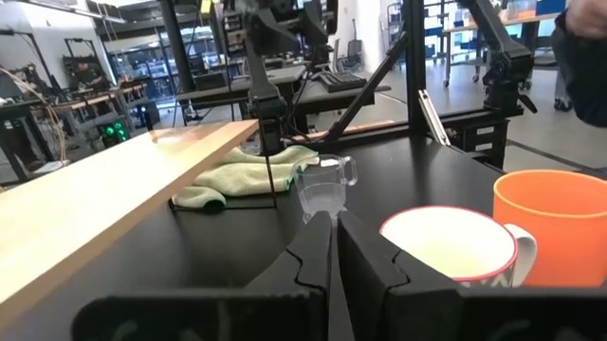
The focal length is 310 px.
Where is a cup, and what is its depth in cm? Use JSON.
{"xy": [481, 251], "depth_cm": 18.5}
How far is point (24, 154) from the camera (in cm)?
377.8
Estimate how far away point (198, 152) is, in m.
0.352
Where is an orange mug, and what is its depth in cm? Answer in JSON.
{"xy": [551, 202], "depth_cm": 29.2}
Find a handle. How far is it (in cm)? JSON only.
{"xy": [525, 241], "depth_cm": 21.2}
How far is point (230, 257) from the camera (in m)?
0.402
